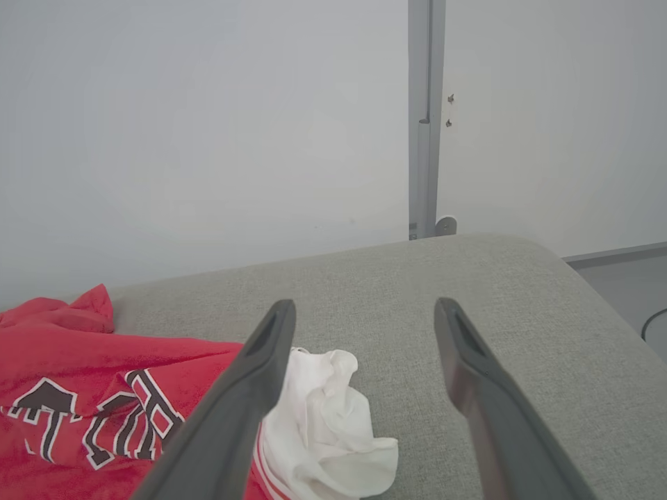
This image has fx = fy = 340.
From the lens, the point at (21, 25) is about 40.5 centimeters away.
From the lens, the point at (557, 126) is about 59.7 centimeters away.
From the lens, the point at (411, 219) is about 64.8 centimeters away.
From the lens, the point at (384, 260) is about 42.3 centimeters away.
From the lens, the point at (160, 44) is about 43.6 centimeters away.
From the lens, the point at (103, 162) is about 50.6 centimeters away.
